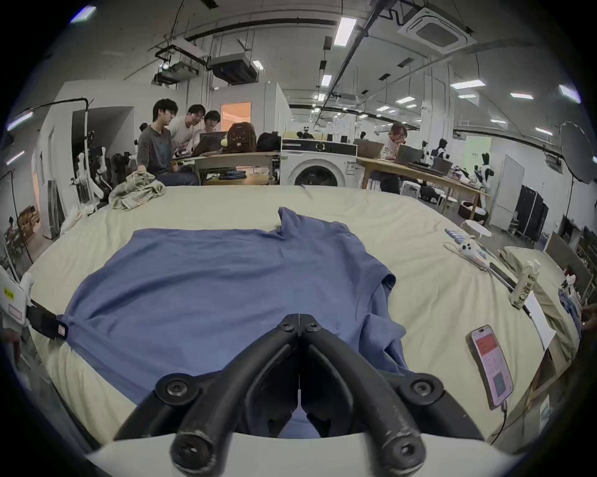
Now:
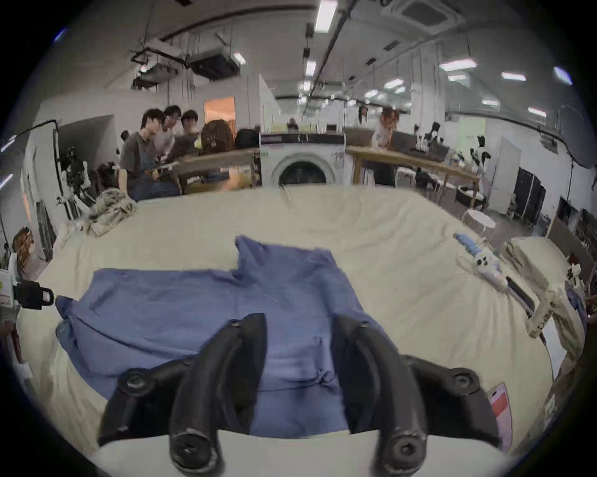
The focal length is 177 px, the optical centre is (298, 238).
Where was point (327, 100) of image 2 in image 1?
[340, 112]
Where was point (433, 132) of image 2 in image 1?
[440, 149]
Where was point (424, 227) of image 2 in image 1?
[419, 222]
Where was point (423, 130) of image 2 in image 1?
[431, 147]
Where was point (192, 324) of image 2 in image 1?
[245, 260]
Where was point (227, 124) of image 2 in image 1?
[252, 126]
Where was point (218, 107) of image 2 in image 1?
[235, 111]
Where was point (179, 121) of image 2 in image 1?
[202, 120]
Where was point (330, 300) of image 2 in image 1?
[348, 249]
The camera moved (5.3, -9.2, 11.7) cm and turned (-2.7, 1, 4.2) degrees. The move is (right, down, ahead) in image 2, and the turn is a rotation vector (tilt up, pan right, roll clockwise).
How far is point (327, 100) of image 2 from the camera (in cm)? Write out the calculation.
Match in image 1: (340, 112)
Lens distortion: too large to triangulate
Estimated depth ≈ 591.2 cm
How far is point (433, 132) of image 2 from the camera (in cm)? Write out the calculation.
Match in image 1: (440, 149)
Lens distortion: too large to triangulate
Estimated depth ≈ 255.8 cm
